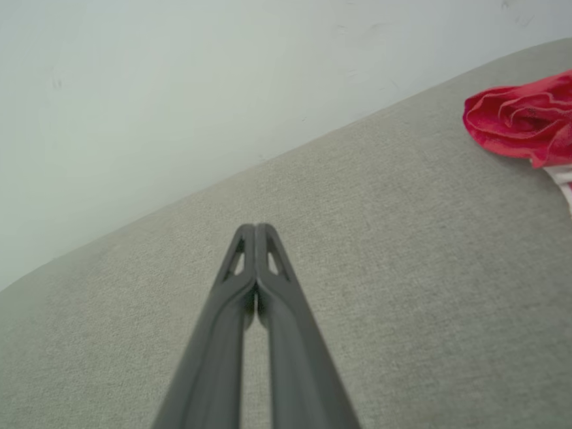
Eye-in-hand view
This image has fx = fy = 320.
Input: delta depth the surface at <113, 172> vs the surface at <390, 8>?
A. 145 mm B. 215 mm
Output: A.
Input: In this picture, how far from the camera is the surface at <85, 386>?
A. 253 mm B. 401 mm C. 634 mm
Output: A.
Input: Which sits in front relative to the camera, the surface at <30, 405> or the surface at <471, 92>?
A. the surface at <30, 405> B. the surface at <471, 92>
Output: A.
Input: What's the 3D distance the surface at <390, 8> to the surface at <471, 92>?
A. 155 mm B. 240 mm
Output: B.
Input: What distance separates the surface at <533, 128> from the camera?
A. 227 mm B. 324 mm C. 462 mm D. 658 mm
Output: A.
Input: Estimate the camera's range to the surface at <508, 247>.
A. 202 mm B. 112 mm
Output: A.
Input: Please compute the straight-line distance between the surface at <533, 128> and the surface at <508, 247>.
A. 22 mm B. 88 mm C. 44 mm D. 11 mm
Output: B.
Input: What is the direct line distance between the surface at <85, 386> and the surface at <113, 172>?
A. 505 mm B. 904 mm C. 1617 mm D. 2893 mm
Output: A.
